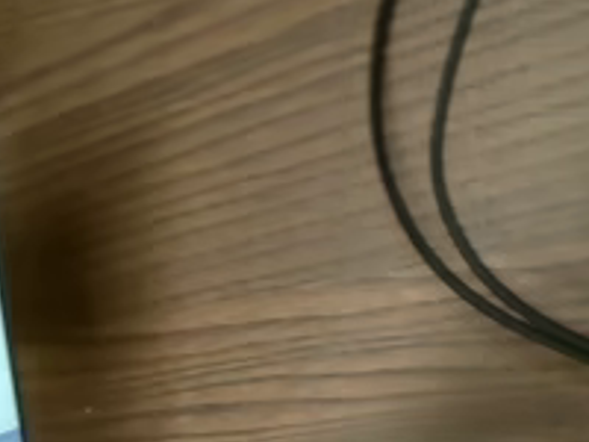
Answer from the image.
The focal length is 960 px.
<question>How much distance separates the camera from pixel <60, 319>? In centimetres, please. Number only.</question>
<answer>39.0</answer>
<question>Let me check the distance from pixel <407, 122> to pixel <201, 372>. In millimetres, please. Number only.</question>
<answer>125</answer>
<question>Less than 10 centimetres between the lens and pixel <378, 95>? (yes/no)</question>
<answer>no</answer>
